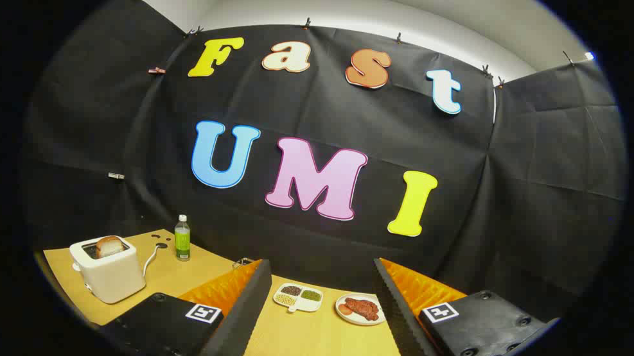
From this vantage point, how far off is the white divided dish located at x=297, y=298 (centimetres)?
About 57.6 cm from the camera.
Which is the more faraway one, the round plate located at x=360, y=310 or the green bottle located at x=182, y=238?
The more distant is the green bottle.
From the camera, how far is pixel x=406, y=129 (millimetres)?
Roughly 789 mm.
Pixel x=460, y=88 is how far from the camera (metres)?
0.757 m or so.
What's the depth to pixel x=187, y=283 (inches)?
The camera is 20.3 in from pixel x=187, y=283.
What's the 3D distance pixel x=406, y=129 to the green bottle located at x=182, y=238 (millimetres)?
It's about 1011 mm.
